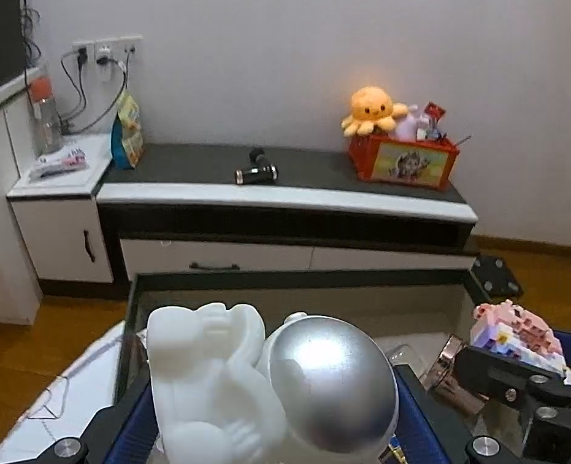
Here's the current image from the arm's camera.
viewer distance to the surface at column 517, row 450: 8.1 inches
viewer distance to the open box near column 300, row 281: 11.2 inches
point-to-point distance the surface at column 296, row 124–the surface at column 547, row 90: 42.8 inches
